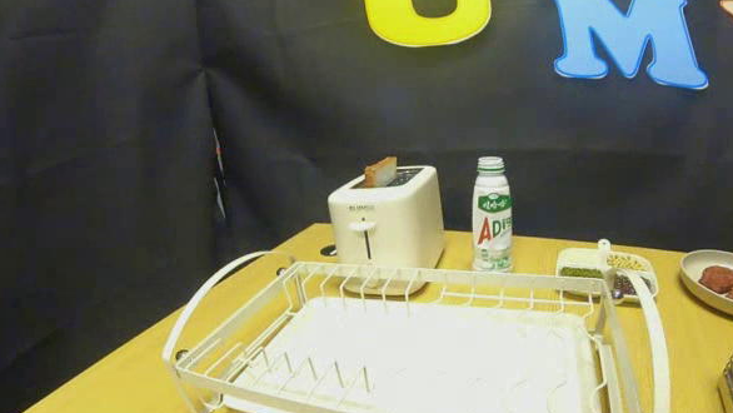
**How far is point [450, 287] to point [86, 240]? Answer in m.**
about 0.719 m

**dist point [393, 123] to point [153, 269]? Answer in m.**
about 0.657 m

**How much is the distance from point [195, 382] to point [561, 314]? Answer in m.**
about 0.397 m

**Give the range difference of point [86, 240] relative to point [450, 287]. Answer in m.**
about 0.179 m

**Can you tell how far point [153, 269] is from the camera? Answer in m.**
about 0.845 m

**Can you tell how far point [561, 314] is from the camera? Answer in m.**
about 0.421 m

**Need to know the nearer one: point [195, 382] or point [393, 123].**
point [195, 382]

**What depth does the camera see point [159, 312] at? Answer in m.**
about 0.847 m

